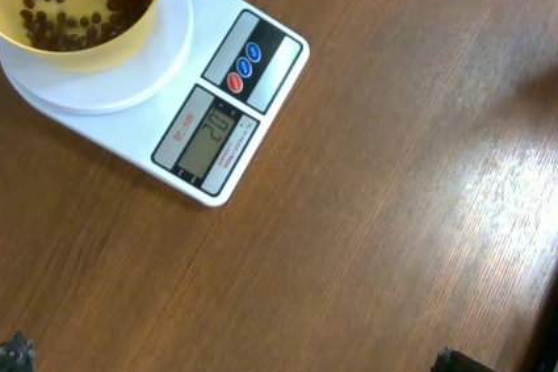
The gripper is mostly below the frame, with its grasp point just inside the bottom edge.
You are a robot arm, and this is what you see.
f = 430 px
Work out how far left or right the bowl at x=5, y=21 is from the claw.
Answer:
left: 15 centimetres
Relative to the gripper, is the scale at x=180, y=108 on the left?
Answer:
yes
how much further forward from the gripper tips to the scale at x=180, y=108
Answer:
about 24 centimetres
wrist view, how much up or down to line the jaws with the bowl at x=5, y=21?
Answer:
up: 7 centimetres
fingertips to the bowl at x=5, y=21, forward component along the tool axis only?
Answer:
about 23 centimetres
